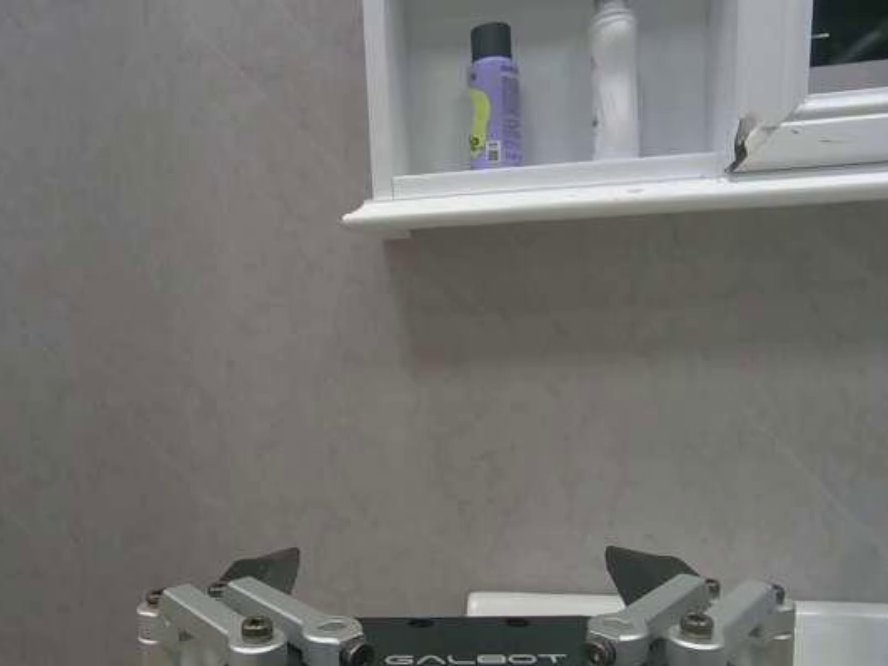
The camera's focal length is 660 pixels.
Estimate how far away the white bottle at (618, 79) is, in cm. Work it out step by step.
Real size ≈ 3.6 cm
Opposite edges: (592, 80), (637, 79)
Size in pixels = √((637 - 592)² + (80 - 79)²) = 45 px
Distance from the camera = focal length · real size / size in pixels = 660 · 3.6 / 45 = 52.8 cm
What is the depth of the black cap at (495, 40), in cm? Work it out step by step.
Real size ≈ 3.3 cm
Opposite edges: (470, 42), (510, 39)
Size in pixels = √((510 - 470)² + (42 - 39)²) = 40 px
Distance from the camera = focal length · real size / size in pixels = 660 · 3.3 / 40 = 54.5 cm
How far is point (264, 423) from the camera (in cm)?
71.2
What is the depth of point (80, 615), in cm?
80.8
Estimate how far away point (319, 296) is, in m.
0.675
